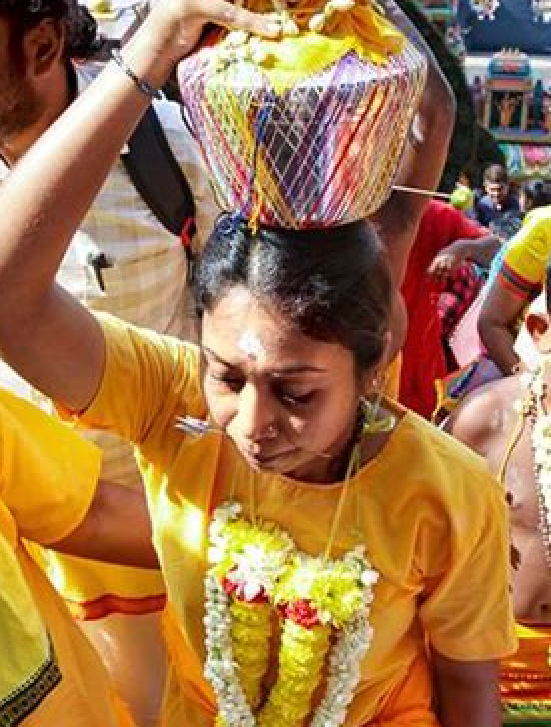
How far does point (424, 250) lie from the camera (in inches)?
125

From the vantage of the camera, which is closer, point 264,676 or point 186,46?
point 186,46

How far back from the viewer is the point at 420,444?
5.20 ft

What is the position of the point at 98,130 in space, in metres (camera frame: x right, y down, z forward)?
(-0.23, -0.30, 1.24)

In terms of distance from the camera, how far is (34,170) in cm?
126

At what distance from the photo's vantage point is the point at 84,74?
1.95 metres

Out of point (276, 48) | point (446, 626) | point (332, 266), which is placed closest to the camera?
point (276, 48)

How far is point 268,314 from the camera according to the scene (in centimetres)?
135

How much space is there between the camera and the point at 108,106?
4.05 ft

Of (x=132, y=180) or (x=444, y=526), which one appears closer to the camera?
(x=444, y=526)

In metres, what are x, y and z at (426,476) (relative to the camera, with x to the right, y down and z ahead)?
(0.24, 0.17, 1.56)

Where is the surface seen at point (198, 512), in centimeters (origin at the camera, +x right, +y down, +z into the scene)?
(-13, 25, 169)

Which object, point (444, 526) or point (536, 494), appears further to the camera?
point (536, 494)

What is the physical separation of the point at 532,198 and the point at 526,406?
26.2ft

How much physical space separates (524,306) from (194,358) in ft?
4.53

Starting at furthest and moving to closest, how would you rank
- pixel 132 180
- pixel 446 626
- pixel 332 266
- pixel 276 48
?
1. pixel 132 180
2. pixel 446 626
3. pixel 332 266
4. pixel 276 48

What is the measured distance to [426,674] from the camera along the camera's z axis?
5.83 feet

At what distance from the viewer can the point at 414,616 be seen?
5.54 feet

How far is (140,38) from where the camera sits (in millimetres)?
1202

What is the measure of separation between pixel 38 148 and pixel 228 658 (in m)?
0.88

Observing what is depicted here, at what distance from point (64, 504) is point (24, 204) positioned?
61 centimetres

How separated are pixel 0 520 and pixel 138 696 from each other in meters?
0.92

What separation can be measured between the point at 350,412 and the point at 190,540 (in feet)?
1.29
